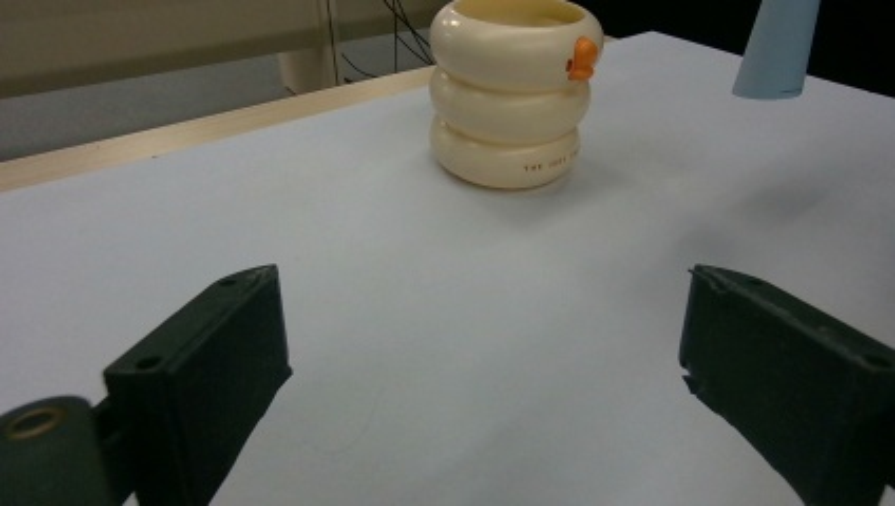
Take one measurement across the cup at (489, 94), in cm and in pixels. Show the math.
True size ≈ 9.8 cm
Edges: (431, 94), (589, 94)
Size in pixels = 589 − 431 = 158 px
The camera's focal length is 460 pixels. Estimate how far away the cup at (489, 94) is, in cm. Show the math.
Depth = focal length × true size ÷ size in pixels = 460 × 9.8 ÷ 158 = 28.5 cm
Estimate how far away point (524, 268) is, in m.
0.25
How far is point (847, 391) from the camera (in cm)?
6.2
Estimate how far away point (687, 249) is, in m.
0.27
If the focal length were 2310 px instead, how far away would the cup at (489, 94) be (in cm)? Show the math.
Depth = focal length × true size ÷ size in pixels = 2310 × 9.8 ÷ 158 = 143.3 cm
